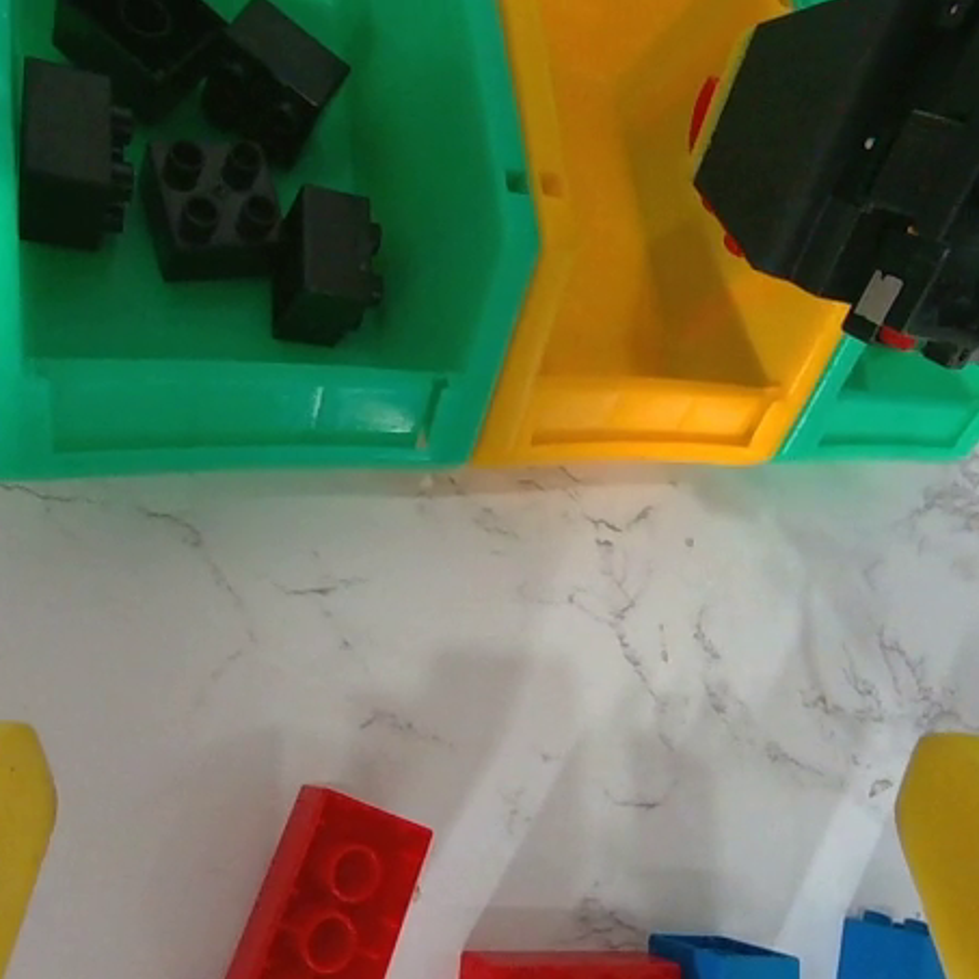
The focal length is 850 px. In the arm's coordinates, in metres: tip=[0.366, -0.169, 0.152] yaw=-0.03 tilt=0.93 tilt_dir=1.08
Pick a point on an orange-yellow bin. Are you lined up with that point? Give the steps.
Orange-yellow bin: pixel (664, 351)
Spot straight below the gripper: (192, 757)
Gap right in the picture ≈ 0.157 m
Gap up in the picture ≈ 0.149 m
Picture right, in the arm's axes = (cos(yaw), sin(yaw)) = (cos(-0.03), sin(-0.03)) = (1.000, -0.030)
Picture up, in the arm's axes = (-sin(yaw), cos(yaw)) = (0.030, 1.000)
Move = gap right × picture right + gap up × picture up = 0.157 × (1.000, -0.030) + 0.149 × (0.030, 1.000) = (0.161, 0.144) m
Target = tip + move = (0.366, -0.169) + (0.161, 0.144) = (0.527, -0.025) m
Distance to move = √(0.161² + 0.144²) = 0.216 m
Lined up (within 0.02 m)? 0.216 ≥ 0.02, so no
